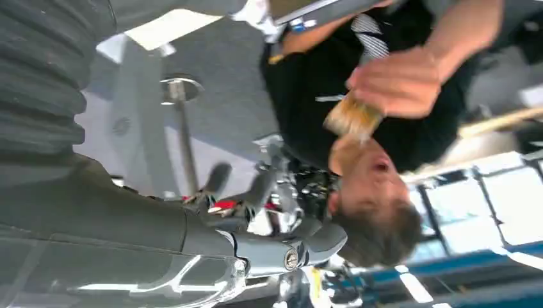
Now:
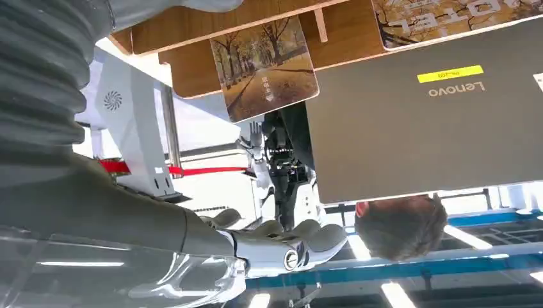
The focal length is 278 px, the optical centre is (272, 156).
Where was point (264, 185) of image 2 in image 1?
[289, 209]
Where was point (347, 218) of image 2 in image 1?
hidden
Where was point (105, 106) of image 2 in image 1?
[114, 133]
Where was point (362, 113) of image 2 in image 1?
out of view
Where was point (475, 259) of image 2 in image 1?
out of view
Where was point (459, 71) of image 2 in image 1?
out of view
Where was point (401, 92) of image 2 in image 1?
out of view
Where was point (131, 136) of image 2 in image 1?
[139, 159]
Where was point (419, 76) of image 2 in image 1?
out of view
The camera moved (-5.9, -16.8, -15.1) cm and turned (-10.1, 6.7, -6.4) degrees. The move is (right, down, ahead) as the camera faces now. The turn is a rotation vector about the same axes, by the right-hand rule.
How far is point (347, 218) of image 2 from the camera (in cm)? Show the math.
In image 1: hidden, so can't triangulate
Estimated depth ≈ 508.7 cm
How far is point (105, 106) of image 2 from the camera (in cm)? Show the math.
In image 1: (114, 133)
Lens distortion: small
Corrected for the turn = (114, 133) rotated by (10.1, -6.7, 6.4) degrees = (67, 57)
Disparity in y = 57 - 106 = -49 px
Pixels from centre = 57 - 156 = -99 px
Depth = (focal length * move down - pixels from centre * move ahead) / disparity = (278 * (-16.8) - (-99) * (-15.1)) / (-49) = (-4670.4 - 1494.9) / (-49) = -6165.3 / (-49) = 125.8 cm
